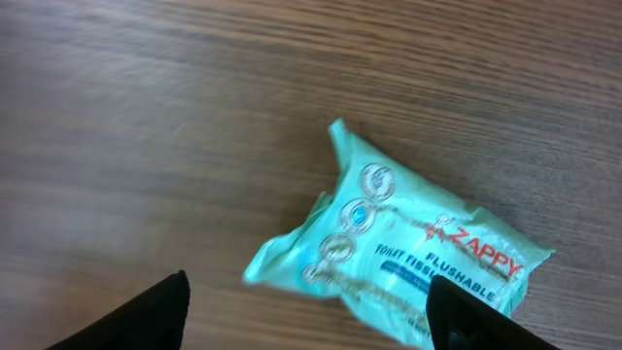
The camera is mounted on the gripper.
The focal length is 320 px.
Seen from the wrist camera, the wipes packet is offset from the fingertips by 0.033 m to the right.
Depth-wise, along the approach, the wipes packet lies in front of the fingers by 0.035 m.
